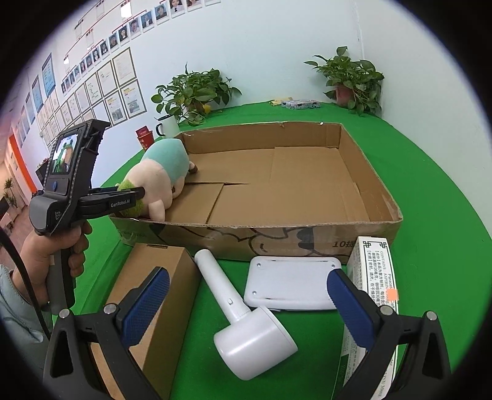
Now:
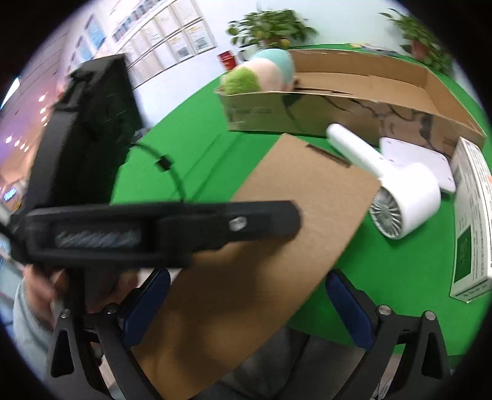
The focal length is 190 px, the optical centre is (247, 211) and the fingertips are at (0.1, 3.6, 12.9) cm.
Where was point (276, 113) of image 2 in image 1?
[150, 237]
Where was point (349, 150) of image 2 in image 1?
[208, 285]
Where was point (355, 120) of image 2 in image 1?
[221, 244]
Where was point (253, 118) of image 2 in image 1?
[134, 239]
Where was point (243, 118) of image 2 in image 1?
[128, 237]
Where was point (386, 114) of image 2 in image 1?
[252, 237]
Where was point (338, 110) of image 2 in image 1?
[201, 238]
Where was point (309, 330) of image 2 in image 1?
out of view
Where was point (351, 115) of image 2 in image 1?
[214, 241]
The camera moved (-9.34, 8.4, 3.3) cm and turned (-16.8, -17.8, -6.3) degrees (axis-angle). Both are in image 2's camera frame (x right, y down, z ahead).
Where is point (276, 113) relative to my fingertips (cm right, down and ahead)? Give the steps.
Same point in image 1: (150, 237)
Lens distortion: too large to triangulate
Depth by eye ~ 22.9 cm
Right of the camera ~ 3.9 cm
Down from the camera ~ -13.2 cm
Offset = (right, down, depth) - fingertips = (3.9, -13.2, 22.9) - (0.1, 3.6, 12.9) = (3.8, -16.8, 10.0) cm
Would the fingertips close on that exact spot? no
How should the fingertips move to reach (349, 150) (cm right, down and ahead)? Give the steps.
Same point in image 1: (208, 285)
Lens distortion: too large to triangulate
Depth by eye ~ 17.4 cm
Right of the camera ~ 10.9 cm
Down from the camera ~ -6.5 cm
Offset = (right, down, depth) - fingertips = (10.9, -6.5, 17.4) - (0.1, 3.6, 12.9) = (10.8, -10.1, 4.5) cm
Would the fingertips close on that exact spot? no
